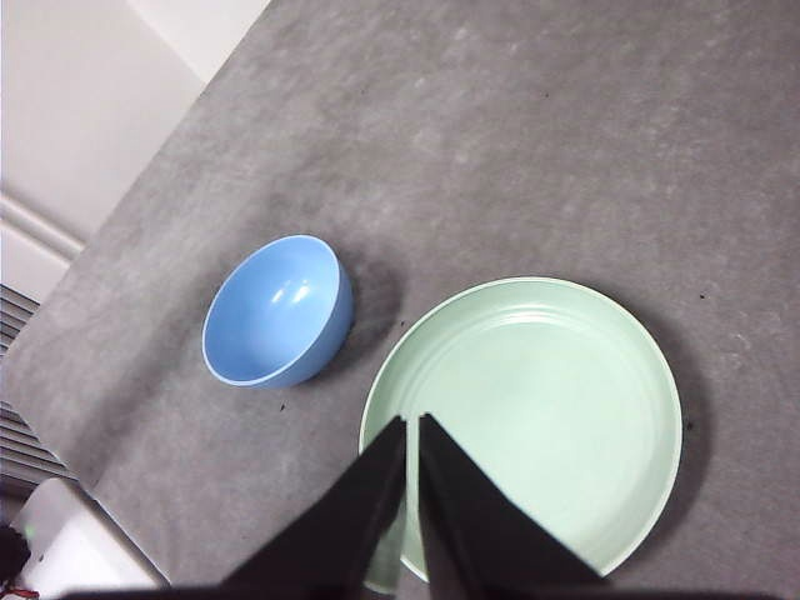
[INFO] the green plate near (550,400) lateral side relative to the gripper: right
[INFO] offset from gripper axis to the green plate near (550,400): 0.089 m right, 0.119 m down
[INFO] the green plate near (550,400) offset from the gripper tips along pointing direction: 0.208 m
